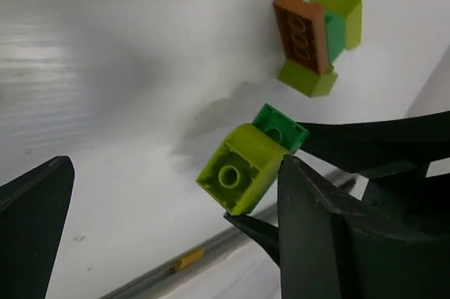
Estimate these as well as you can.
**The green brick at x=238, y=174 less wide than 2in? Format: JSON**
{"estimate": true}

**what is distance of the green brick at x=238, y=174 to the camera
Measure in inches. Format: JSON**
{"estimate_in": 9.2}

